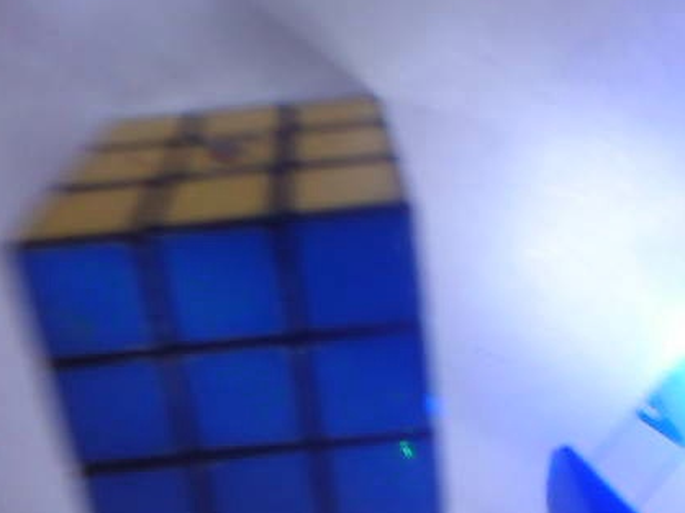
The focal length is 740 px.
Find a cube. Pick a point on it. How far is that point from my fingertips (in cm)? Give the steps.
Where the fingertips would meet: pixel (262, 457), depth ≈ 9.5 cm
Cube: pixel (217, 263), depth ≈ 10.3 cm
Ahead = object depth - fingertip depth = 10.3 - 9.5 = 0.8 cm
Right of the fingertips ≈ -0.7 cm
Down from the fingertips ≈ -2.3 cm
Distance = √(ahead² + right² + down²) = √(0.8² + (-0.7)² + (-2.3)²) = 2.5 cm
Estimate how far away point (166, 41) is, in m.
0.149
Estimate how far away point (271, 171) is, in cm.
11.9
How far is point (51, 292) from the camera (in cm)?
10.4
